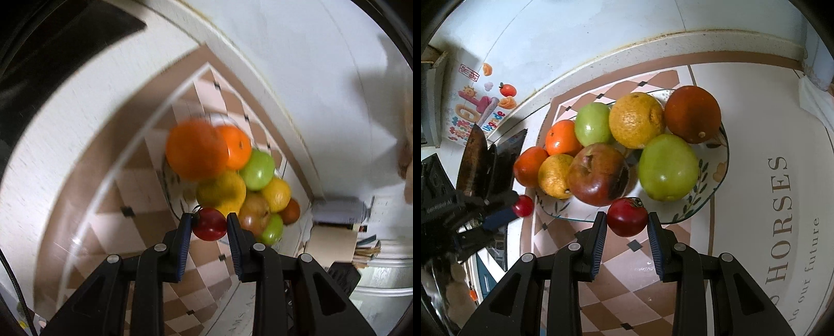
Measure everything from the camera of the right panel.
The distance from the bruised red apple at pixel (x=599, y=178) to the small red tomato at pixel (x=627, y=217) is 5 cm.
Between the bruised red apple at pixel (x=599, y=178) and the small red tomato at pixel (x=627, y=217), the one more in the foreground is the small red tomato.
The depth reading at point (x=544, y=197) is 22 cm.
